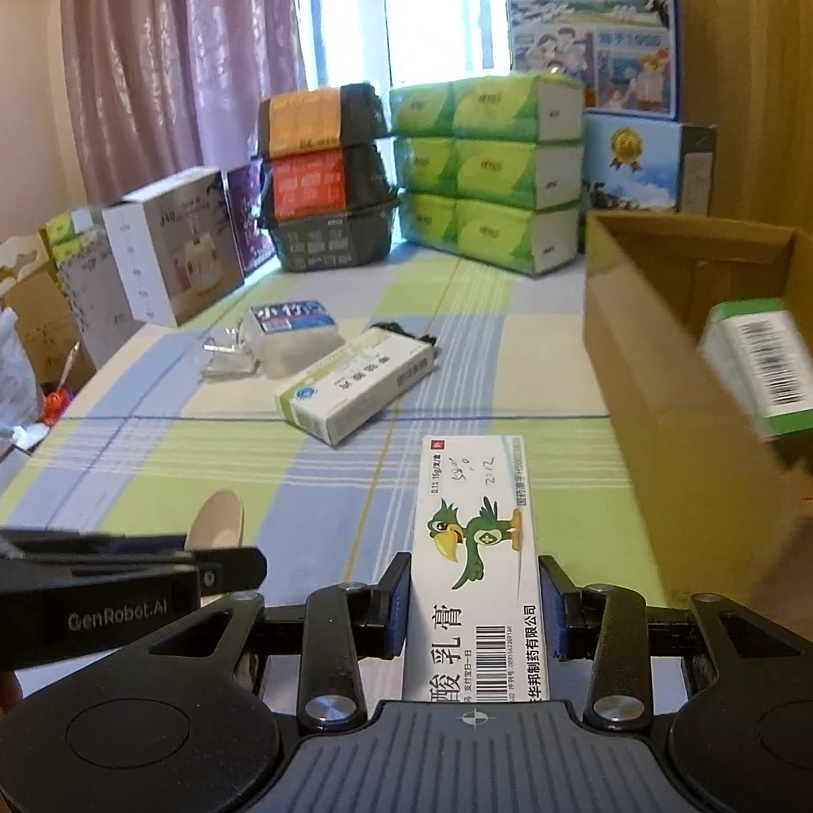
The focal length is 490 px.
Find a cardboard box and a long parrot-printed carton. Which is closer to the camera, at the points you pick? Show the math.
Cardboard box: pixel (170, 232), depth ≈ 48.6 cm
Long parrot-printed carton: pixel (476, 629), depth ≈ 11.7 cm
Depths: 11.7 < 48.6
Answer: long parrot-printed carton
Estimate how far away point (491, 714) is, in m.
0.057
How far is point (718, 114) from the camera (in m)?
0.547
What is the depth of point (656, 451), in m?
0.252
